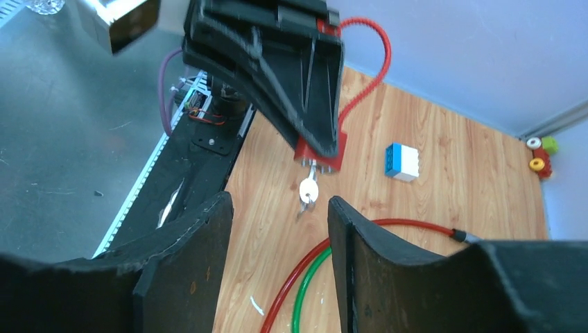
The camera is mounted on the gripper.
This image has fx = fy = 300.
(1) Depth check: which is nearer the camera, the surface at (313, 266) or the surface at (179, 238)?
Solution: The surface at (179, 238).
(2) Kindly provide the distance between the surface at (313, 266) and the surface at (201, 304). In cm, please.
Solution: approx 41.7cm
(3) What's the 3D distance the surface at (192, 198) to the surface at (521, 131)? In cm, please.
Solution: About 86.9cm.
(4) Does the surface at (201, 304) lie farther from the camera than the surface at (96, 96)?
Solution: Nope.
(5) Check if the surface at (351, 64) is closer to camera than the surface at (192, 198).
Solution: Nope.
